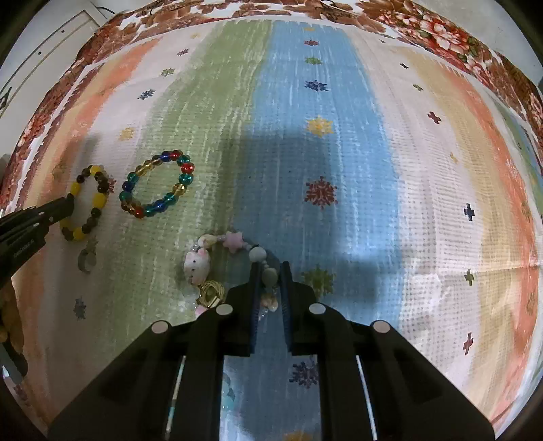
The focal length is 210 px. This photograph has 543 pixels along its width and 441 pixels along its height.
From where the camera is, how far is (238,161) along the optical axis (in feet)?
0.48

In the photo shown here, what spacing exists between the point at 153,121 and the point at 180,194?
100 millimetres

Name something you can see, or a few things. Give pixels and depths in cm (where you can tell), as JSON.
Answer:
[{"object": "striped mat", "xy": [339, 152], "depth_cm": 14.5}, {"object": "white animal charm", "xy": [197, 265], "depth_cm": 12.1}, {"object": "pastel charm bracelet", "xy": [234, 243]}, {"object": "small silvery charm", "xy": [85, 259]}]

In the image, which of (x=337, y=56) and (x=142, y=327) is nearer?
(x=142, y=327)

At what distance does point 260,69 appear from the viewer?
0.606 feet

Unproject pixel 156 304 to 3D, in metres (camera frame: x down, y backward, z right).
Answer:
(0.057, -0.116, -0.077)

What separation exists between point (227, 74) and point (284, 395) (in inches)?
11.34

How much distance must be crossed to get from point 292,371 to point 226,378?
4.1 centimetres

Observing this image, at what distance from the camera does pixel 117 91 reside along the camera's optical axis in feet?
0.66

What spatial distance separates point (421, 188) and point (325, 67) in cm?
16.7

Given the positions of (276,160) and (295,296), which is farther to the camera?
(276,160)

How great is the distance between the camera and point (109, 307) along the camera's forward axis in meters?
0.11

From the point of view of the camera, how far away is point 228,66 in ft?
0.62

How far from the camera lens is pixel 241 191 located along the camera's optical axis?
0.457ft

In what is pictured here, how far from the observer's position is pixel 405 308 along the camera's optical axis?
0.352ft

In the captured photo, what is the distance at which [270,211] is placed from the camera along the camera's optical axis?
0.13 m

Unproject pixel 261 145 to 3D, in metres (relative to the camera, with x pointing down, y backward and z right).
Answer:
(-0.056, -0.150, -0.008)

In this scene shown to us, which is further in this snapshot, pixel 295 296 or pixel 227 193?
pixel 227 193
